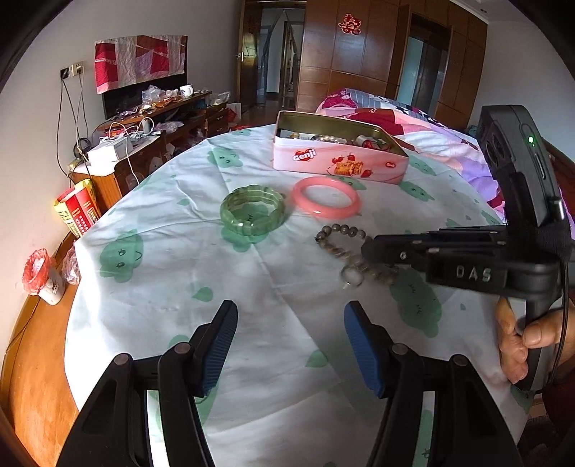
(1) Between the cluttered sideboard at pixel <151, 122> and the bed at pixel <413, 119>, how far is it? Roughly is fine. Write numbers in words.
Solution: one hundred twenty-nine centimetres
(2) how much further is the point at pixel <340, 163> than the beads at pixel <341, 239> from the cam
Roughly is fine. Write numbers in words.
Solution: eight centimetres
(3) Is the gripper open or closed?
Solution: Open.
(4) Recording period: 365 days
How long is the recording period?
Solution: The recording period is 365 days.
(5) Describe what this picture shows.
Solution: A hand-held black gripper reaches over a table with a white and green cover, where a green ring, a pink ring, a beaded item and a pink and white box are laid out in a furnished room.
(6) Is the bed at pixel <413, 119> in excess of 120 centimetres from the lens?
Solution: nope
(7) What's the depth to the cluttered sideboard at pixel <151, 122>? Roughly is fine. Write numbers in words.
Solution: eighty-seven centimetres
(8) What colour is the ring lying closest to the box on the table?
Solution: Pink.
